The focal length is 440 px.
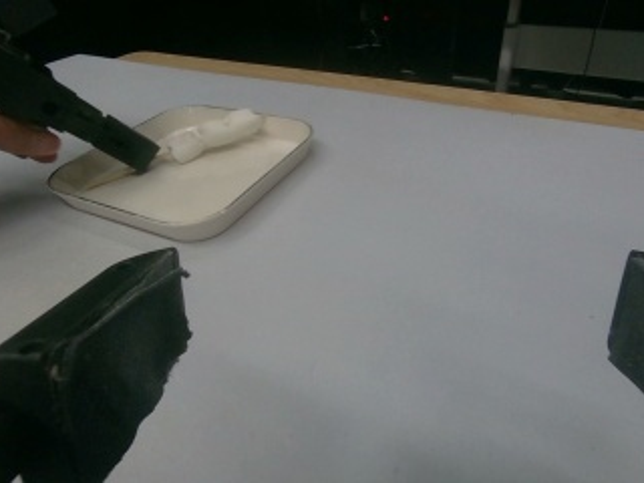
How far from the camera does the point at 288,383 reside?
7.50 inches

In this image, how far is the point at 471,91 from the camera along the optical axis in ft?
1.543

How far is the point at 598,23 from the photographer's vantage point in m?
1.402

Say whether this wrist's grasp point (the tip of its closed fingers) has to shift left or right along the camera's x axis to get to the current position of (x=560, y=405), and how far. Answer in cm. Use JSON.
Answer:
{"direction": "right", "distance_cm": 8.0}

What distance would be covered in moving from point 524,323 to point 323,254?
0.113 metres

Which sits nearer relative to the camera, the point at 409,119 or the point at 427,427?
the point at 427,427

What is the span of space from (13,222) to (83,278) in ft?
0.319

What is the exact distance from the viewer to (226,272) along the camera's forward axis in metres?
0.249

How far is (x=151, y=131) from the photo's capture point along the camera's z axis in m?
0.380

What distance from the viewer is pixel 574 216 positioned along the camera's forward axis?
10.18 inches

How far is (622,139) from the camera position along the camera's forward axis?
325 millimetres

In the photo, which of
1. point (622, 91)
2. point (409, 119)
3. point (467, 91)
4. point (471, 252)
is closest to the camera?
point (471, 252)

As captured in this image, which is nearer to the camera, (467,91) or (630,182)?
(630,182)

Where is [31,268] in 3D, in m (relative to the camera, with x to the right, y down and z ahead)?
(-0.171, 0.016, 0.268)

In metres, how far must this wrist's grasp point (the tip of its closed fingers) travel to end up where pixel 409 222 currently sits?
0.164

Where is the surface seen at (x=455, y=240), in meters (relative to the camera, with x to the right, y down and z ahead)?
(0.079, -0.001, 0.252)

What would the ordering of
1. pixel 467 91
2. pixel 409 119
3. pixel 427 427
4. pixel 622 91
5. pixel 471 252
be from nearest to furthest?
pixel 427 427
pixel 471 252
pixel 409 119
pixel 467 91
pixel 622 91

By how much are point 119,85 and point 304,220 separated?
363 millimetres

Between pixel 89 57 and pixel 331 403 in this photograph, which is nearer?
pixel 331 403

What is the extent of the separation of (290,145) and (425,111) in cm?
13.1

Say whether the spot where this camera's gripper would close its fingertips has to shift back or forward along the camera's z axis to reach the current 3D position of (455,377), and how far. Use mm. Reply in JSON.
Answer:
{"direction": "forward", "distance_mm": 72}

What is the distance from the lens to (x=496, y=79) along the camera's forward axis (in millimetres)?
1658

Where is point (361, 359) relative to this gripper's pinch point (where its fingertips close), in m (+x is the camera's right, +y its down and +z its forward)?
(0.002, 0.045, 0.085)

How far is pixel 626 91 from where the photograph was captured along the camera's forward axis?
164.8 cm

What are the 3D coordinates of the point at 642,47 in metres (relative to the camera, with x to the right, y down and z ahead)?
(1.046, -0.633, 1.346)

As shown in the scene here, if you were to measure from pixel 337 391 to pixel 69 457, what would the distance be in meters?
0.135

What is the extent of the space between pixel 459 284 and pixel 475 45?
1.709m
